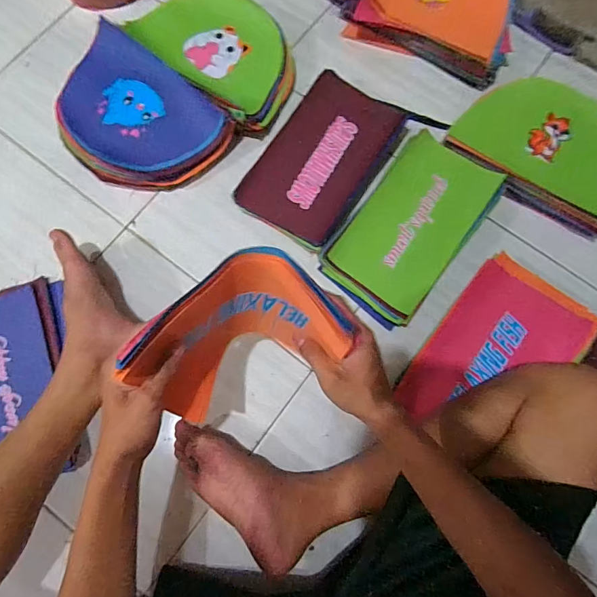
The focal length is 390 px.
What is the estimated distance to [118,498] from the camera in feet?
1.18

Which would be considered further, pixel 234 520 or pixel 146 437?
pixel 234 520

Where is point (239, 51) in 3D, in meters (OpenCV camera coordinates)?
(-0.110, -0.443, 0.732)

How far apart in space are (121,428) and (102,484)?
5.4 cm

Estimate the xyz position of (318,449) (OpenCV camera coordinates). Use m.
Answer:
(0.029, 0.231, 0.588)

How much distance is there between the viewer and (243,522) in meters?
0.50

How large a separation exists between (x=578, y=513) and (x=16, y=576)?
73.4 centimetres

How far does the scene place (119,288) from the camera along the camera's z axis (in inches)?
25.37

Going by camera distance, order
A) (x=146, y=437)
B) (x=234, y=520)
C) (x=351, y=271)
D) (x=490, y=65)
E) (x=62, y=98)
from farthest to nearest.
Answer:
(x=490, y=65), (x=62, y=98), (x=351, y=271), (x=234, y=520), (x=146, y=437)

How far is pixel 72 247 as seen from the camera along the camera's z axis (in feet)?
1.88

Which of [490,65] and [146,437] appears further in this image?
[490,65]

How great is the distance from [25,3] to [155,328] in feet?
2.98

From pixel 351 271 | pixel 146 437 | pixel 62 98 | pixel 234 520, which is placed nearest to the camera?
pixel 146 437

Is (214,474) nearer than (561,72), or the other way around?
(214,474)

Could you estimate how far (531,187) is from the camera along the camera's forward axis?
2.261 feet

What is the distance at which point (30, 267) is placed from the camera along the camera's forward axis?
633 mm

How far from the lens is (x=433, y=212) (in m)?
0.67

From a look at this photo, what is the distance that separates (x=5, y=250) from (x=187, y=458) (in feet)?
1.53

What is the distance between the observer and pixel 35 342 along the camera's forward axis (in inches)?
23.71

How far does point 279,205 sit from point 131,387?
398mm

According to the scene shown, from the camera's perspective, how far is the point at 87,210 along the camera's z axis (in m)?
0.67

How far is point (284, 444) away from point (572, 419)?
371 millimetres

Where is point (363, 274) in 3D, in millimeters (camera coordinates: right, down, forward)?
(101, -36, 631)
